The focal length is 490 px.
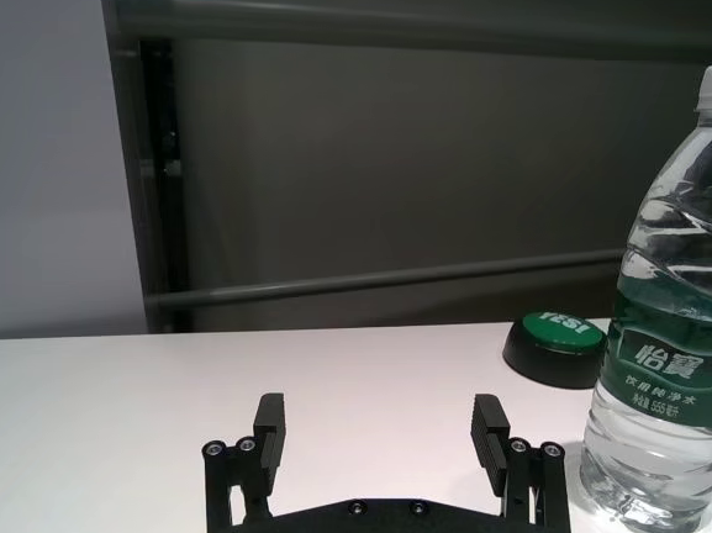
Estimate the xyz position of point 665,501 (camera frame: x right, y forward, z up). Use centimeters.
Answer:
(15.6, 23.9, -11.8)

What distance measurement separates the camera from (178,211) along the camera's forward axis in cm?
81.8

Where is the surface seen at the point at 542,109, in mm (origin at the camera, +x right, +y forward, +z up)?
(359, 935, 303)

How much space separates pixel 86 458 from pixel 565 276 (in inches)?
39.09

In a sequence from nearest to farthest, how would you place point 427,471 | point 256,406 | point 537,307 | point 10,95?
point 427,471, point 256,406, point 10,95, point 537,307

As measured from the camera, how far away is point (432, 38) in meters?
0.623

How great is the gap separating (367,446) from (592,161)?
897mm

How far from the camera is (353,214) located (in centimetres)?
90.1

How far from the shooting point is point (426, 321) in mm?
1025

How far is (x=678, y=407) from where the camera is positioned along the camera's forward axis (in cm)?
22.4

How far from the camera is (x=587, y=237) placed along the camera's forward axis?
1054mm

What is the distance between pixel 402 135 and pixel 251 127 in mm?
269

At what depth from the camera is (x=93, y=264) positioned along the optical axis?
1.516ft

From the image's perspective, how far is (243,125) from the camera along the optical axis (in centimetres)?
80.6

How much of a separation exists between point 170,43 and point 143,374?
386 millimetres

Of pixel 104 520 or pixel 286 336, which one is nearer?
pixel 104 520

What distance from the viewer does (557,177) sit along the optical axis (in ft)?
3.242

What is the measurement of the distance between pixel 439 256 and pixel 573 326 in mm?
585

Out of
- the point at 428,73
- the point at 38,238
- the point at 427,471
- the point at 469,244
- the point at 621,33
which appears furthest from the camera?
the point at 469,244

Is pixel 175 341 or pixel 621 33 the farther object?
pixel 621 33

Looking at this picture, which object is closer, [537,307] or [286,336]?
[286,336]

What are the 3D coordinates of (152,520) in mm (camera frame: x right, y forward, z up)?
(-112, 260, -139)

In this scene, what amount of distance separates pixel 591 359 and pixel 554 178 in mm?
699
